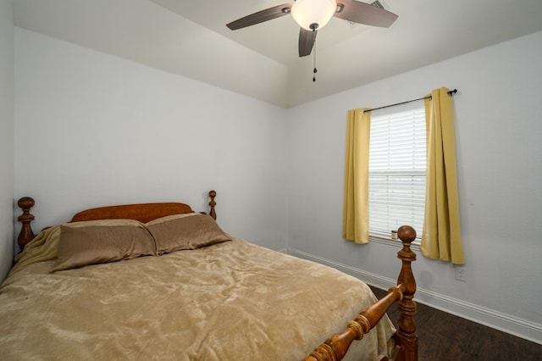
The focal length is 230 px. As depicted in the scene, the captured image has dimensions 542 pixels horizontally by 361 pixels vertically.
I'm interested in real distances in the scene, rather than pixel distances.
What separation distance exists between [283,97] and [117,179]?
8.31 ft

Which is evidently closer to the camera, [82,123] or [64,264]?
[64,264]

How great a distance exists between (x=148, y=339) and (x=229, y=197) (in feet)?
7.75

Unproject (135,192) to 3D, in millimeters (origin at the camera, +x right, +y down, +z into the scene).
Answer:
(-1439, 130, 2414)

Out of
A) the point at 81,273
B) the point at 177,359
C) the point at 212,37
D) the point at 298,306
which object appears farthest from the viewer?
the point at 212,37

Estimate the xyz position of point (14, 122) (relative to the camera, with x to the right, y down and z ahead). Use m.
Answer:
(-2.08, -0.47, 1.85)

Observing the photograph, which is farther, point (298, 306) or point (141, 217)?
point (141, 217)

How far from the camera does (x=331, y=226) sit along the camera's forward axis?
3.24 m

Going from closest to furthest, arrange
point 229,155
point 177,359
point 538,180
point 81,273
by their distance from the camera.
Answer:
1. point 177,359
2. point 81,273
3. point 538,180
4. point 229,155

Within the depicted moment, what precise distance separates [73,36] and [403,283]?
3217 millimetres

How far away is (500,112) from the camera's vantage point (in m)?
2.01

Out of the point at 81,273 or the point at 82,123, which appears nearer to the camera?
the point at 81,273

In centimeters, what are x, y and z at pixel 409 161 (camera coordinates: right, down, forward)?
(156, -21, 257)

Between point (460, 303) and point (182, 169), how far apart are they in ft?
10.5

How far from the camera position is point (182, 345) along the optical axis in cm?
81

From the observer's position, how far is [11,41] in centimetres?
178

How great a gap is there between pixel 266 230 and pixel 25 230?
2.61 m

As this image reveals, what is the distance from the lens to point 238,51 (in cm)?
268

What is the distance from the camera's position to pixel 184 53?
249 cm

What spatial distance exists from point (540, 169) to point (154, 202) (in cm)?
356

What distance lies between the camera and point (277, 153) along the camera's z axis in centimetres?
376

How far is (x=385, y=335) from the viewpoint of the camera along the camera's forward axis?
1.23 m

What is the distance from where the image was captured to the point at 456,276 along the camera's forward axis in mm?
2201
